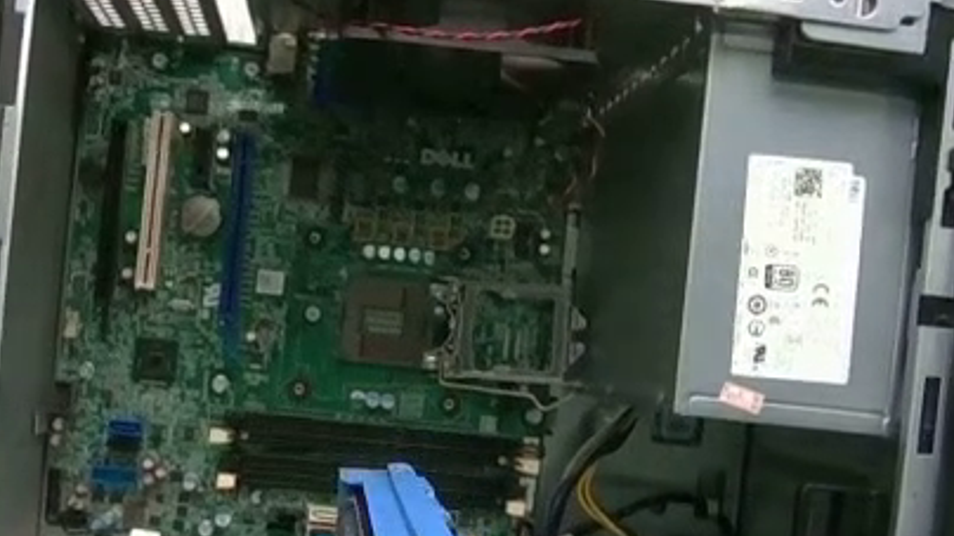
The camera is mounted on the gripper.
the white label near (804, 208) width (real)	4 cm
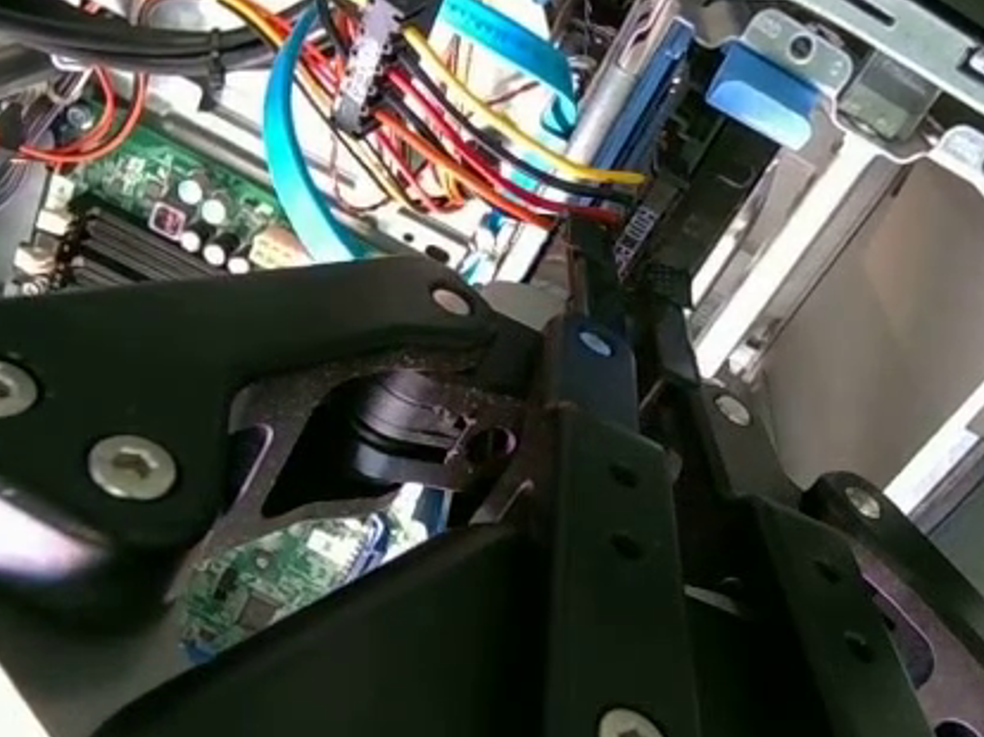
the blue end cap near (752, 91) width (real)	1 cm
